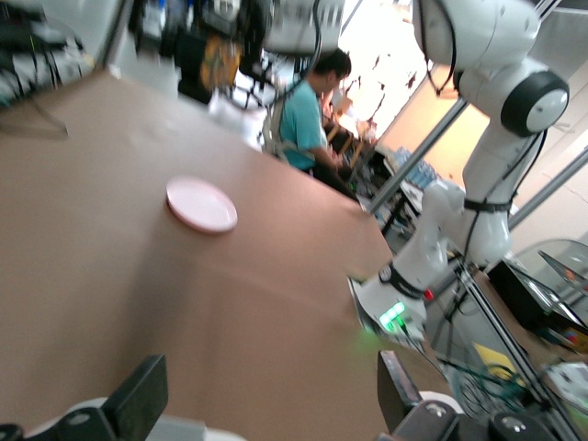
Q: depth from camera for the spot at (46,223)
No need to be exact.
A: About 621 millimeters
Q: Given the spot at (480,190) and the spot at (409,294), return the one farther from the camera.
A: The spot at (409,294)
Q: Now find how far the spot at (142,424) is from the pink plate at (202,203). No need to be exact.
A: About 819 millimeters
